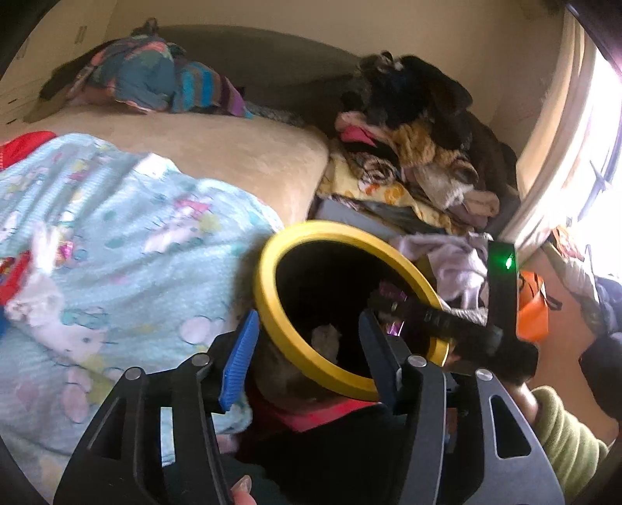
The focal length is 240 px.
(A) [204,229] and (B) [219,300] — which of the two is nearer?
(B) [219,300]

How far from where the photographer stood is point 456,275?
640mm

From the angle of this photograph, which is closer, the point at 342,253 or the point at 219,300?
the point at 219,300

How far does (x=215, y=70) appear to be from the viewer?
116.7 centimetres

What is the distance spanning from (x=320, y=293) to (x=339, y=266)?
6.4 cm

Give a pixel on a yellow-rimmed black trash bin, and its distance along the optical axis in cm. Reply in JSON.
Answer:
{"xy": [272, 311], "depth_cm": 20.9}

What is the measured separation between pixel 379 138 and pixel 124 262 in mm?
1001

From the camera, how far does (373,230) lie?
1.015m

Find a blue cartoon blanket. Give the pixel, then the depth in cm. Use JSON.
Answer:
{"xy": [117, 241], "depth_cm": 21.1}

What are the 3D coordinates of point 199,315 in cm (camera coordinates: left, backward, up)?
(10.1, -19.8, -5.5)

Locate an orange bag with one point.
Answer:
(533, 311)

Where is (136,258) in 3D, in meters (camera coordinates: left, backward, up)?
(0.189, -0.212, -0.003)

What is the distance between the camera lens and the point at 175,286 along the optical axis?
204 millimetres

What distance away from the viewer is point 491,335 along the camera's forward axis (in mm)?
126

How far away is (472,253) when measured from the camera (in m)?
0.622

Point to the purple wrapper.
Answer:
(393, 295)

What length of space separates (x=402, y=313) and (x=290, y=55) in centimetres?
163.6

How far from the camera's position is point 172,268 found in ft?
0.709

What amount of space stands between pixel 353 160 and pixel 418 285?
0.748 meters

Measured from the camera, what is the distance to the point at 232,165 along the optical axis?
50.5 cm
